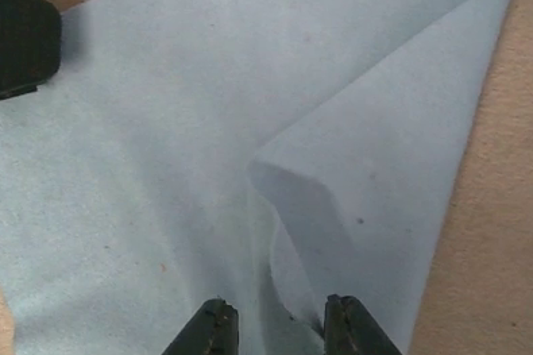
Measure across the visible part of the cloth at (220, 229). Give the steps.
Actual size ≈ 11.3 cm
Opposite edges: (15, 327), (477, 107)
Apparent size = √((477 − 15)² + (327 − 107)²) = 512 px
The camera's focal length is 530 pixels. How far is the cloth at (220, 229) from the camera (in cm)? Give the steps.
Distance = focal length × actual size ÷ apparent size = 530 × 11.3 ÷ 512 = 11.7 cm
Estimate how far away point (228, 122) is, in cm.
11.6
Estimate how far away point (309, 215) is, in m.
0.114
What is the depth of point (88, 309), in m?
0.116
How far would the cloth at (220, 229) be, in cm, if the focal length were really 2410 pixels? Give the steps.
Distance = focal length × actual size ÷ apparent size = 2410 × 11.3 ÷ 512 = 53.2 cm
